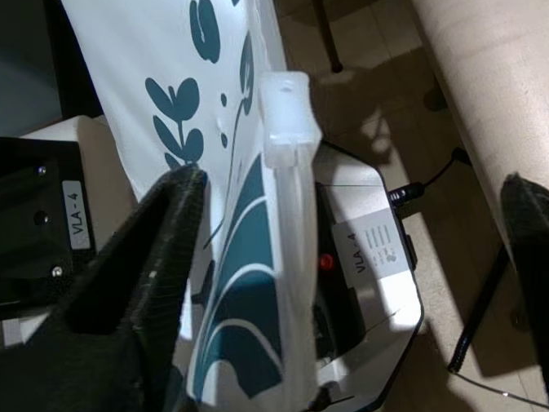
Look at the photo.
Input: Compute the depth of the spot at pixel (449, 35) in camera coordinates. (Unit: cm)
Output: ~32.4 cm
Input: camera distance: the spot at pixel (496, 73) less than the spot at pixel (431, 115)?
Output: Yes
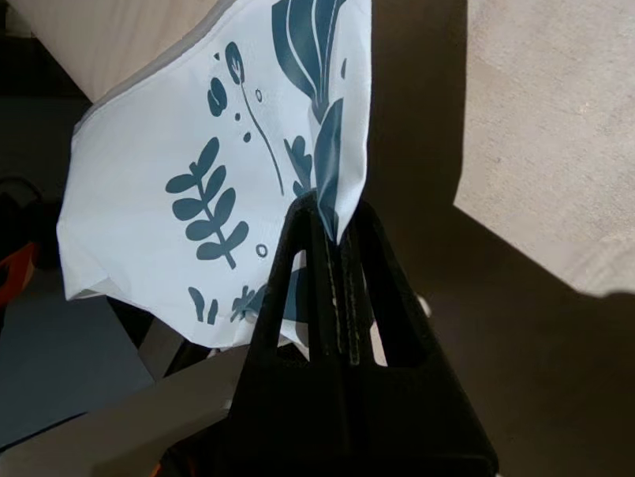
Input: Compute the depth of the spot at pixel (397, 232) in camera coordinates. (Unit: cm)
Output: ~15.3 cm
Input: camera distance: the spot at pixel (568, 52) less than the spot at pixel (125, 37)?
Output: Yes
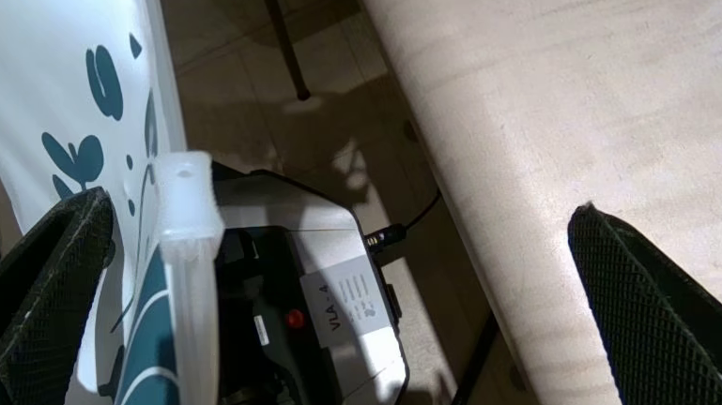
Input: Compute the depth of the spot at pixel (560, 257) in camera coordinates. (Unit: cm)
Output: ~29.7 cm
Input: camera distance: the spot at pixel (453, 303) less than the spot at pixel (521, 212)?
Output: No
